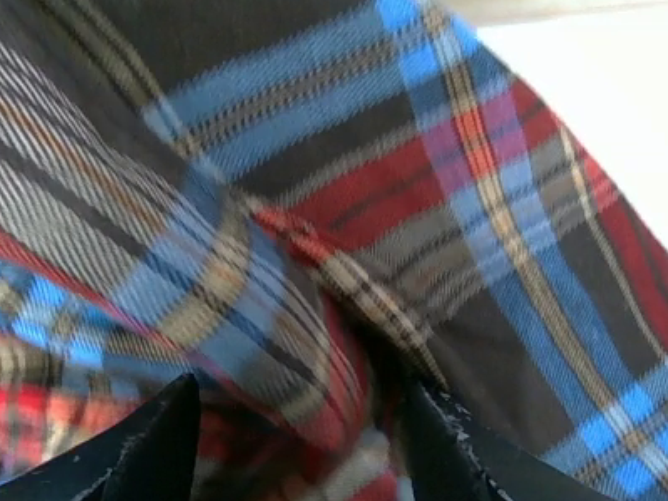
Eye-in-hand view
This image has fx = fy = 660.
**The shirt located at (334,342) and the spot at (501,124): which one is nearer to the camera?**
Closer: the shirt located at (334,342)

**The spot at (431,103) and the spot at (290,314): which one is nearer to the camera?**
Closer: the spot at (290,314)

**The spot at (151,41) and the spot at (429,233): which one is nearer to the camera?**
Closer: the spot at (151,41)

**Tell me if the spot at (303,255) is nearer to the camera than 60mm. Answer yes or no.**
No

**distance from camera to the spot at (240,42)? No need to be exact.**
About 140mm from the camera.

